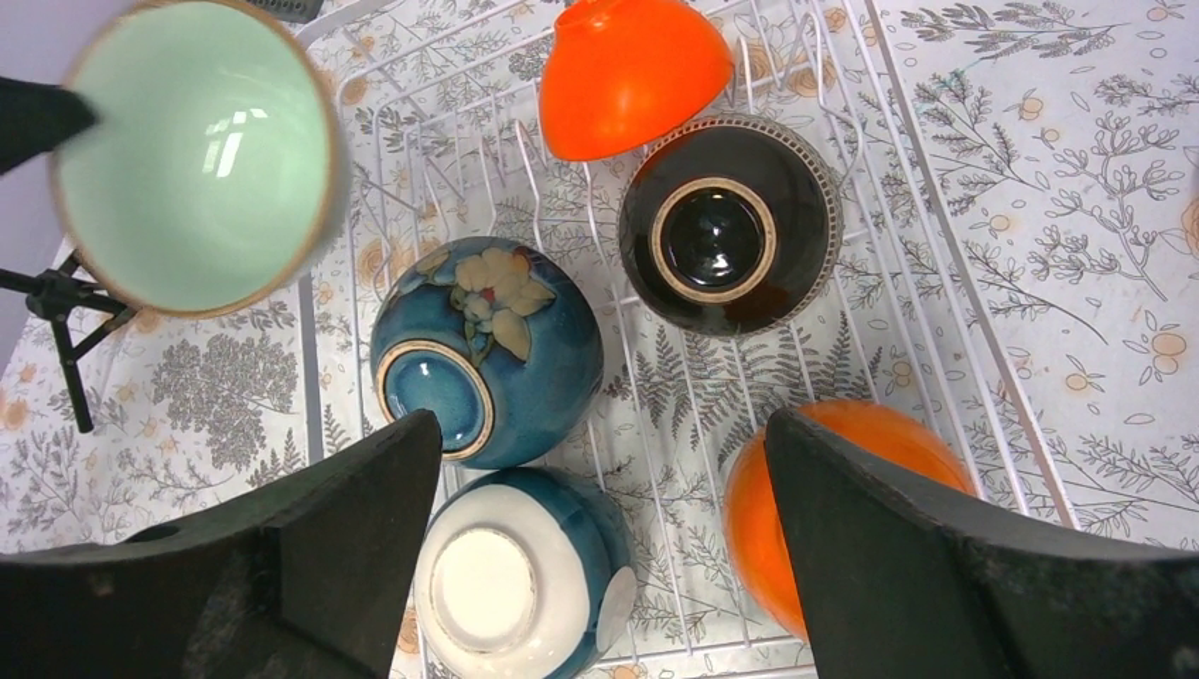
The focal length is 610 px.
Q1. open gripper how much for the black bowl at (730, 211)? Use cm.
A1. 10.0 centimetres, roughly.

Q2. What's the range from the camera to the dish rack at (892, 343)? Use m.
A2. It's 0.329 metres away.

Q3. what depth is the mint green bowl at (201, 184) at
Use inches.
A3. Roughly 9.9 inches.

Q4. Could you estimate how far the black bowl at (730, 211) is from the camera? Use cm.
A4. The black bowl at (730, 211) sits about 25.6 centimetres away.

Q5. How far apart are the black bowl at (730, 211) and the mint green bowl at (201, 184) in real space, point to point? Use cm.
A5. The distance is about 22.0 centimetres.

